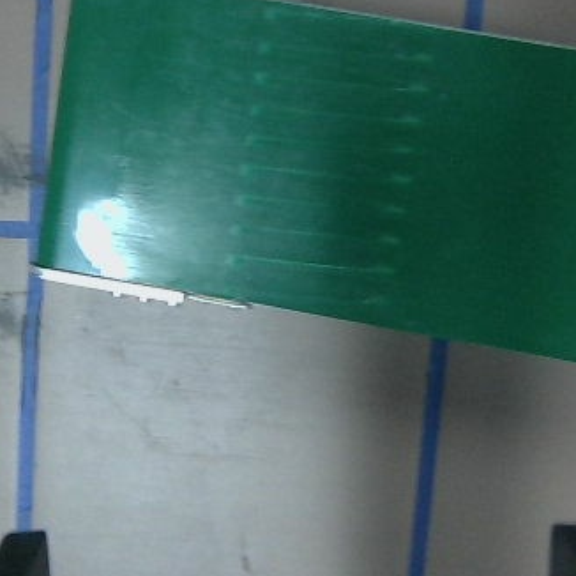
<question>Using the camera on my hand, how far up or down is the green conveyor belt near [462, 186] from where I point?
[A] 6.4 cm down
[B] 6.4 cm up</question>
<answer>B</answer>
<question>In the left-right direction, how far is the green conveyor belt near [462, 186] from the fingers?
[A] 10.1 cm left
[B] 10.1 cm right</question>
<answer>B</answer>
<question>What forward distance along the tool axis separates the fingertips from the green conveyor belt near [462, 186]?
[A] 24.5 cm
[B] 49.4 cm
[C] 12.1 cm
[D] 6.0 cm</question>
<answer>A</answer>
